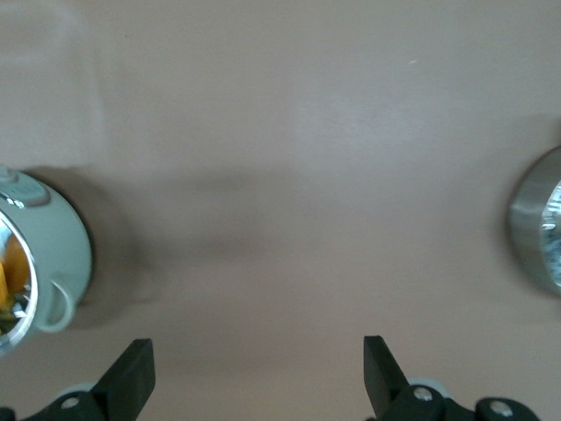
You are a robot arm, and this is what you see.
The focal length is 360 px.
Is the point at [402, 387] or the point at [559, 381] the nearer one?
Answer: the point at [402, 387]
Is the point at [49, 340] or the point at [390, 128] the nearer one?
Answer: the point at [390, 128]
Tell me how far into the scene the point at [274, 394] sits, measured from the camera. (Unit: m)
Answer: approximately 0.583 m
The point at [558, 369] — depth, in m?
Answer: approximately 0.553 m
